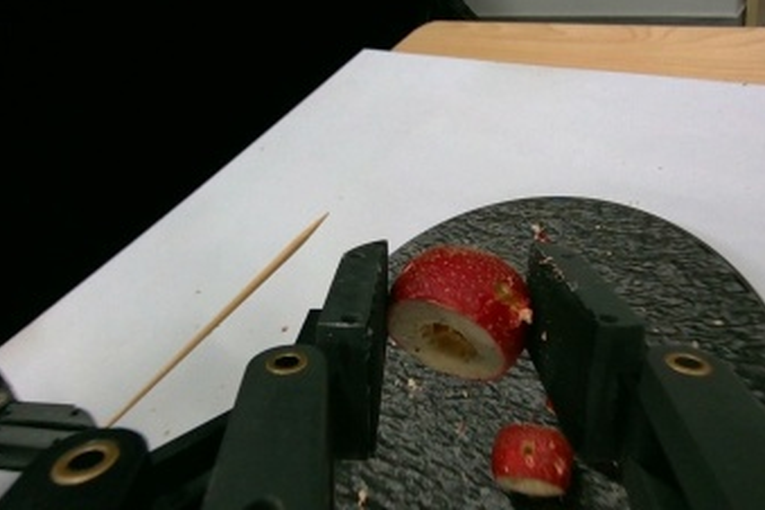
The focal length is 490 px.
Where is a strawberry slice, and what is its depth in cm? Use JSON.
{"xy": [459, 312], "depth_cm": 8.2}
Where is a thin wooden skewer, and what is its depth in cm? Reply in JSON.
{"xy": [299, 240], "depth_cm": 37.7}
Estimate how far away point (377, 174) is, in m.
0.39
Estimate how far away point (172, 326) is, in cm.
36.7
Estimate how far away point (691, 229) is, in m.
0.25
